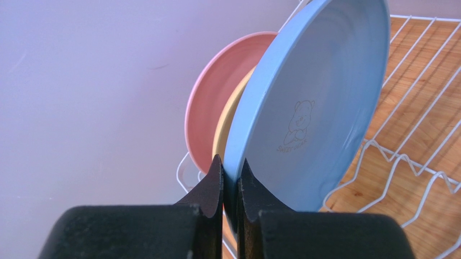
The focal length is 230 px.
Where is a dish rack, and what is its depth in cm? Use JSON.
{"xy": [388, 186], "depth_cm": 27.5}
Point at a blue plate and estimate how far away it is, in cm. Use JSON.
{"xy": [306, 107], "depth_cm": 17.5}
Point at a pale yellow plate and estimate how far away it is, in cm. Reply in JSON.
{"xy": [221, 133], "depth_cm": 19.2}
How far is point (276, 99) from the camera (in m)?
0.145
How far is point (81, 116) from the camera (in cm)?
31.5
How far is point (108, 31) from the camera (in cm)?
29.2
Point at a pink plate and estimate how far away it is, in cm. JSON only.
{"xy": [237, 58], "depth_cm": 26.1}
